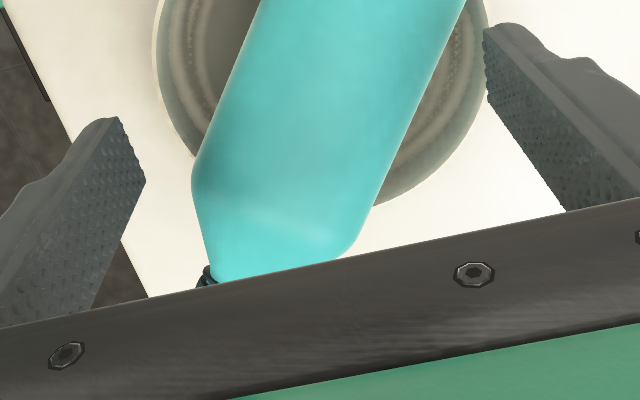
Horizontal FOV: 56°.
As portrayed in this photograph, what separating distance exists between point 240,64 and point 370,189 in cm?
5.9

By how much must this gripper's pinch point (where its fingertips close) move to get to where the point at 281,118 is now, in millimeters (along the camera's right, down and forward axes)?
(-7, 3, 1)

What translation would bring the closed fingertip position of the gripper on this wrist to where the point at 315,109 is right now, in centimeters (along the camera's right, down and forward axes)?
(0.3, 0.0, 0.2)

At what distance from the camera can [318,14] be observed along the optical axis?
0.593 feet

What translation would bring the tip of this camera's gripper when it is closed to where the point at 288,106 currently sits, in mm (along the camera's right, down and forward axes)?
(-5, -1, 1)

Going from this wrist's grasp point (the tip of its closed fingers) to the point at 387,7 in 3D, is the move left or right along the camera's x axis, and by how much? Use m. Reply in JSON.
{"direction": "right", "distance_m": 0.025}

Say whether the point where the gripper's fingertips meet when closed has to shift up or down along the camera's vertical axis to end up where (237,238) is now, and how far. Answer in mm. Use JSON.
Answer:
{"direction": "down", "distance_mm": 41}

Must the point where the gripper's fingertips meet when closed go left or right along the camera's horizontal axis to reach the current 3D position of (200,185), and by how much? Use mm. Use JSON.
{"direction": "left", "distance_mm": 34}

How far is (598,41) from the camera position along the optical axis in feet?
0.878

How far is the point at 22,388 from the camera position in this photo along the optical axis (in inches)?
2.78

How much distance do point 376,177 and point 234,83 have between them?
56 millimetres

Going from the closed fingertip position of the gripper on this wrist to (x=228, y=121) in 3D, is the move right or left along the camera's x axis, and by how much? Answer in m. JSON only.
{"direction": "left", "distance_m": 0.024}

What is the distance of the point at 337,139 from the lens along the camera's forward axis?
0.188 meters

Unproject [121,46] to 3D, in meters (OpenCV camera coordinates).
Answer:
(-0.088, -0.068, 0.264)

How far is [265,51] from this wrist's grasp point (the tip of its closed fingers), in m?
0.022

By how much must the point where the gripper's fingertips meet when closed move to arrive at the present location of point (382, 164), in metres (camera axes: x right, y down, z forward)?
(0.026, 0.016, 0.015)

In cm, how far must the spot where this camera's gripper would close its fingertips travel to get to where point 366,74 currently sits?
2.2

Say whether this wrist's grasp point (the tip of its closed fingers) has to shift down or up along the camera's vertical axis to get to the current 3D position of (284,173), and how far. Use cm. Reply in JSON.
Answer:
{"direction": "down", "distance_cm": 2.0}

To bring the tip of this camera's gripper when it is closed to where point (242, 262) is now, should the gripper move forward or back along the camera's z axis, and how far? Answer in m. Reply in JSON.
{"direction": "forward", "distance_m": 0.021}

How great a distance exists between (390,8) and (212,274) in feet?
0.360
